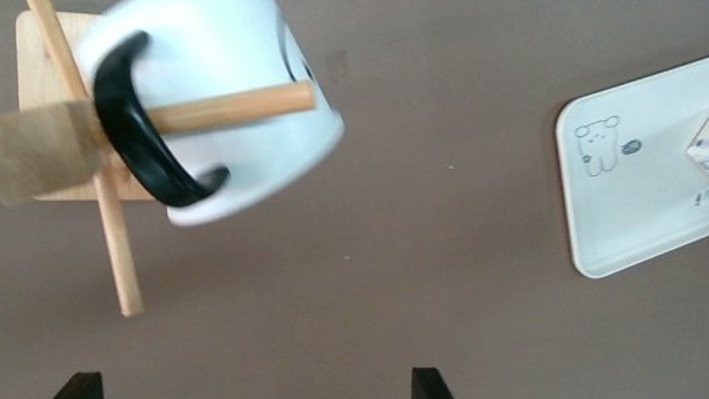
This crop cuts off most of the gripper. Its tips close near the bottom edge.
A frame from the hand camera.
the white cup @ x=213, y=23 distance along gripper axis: 47 millimetres
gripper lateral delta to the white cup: left: 21 millimetres
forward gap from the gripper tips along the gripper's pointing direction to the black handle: 9 millimetres
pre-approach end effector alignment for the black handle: left: 43 millimetres, up: 81 millimetres
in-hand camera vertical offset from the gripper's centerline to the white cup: up: 121 millimetres
